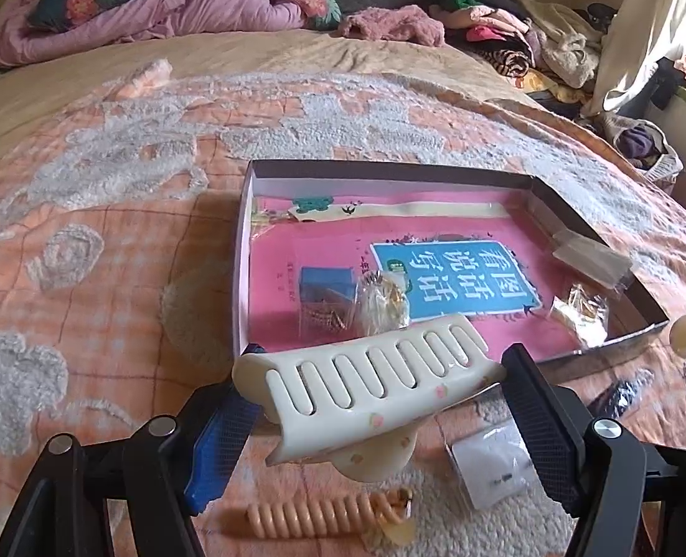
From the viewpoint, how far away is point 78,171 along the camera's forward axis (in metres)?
0.349

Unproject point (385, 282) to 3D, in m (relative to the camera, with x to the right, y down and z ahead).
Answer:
(0.026, 0.003, 0.237)

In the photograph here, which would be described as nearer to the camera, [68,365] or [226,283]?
[68,365]

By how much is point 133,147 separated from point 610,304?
52.5 cm

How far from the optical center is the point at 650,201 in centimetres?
46.1

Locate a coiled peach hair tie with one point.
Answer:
(309, 516)

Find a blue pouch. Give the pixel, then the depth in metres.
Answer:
(324, 289), 0.203 metres

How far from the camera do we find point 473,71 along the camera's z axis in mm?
996

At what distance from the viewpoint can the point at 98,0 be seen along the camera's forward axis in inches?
33.27

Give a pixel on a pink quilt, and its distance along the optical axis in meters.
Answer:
[146,14], 0.983 meters

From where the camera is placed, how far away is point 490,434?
7.29 inches

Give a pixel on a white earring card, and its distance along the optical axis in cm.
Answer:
[493, 459], 17.6 cm

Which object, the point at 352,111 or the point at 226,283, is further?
the point at 352,111

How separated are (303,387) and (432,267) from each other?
218 mm

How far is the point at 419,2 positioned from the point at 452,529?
2133mm

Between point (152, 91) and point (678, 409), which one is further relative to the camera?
point (152, 91)

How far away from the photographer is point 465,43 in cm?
141.8

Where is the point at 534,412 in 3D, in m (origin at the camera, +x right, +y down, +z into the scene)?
(0.048, 0.035, 0.085)

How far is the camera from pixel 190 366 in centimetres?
20.4

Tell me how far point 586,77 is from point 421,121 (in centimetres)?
136.4

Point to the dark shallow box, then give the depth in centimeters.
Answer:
(595,353), 19.8 centimeters

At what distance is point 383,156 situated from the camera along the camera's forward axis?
0.437 metres
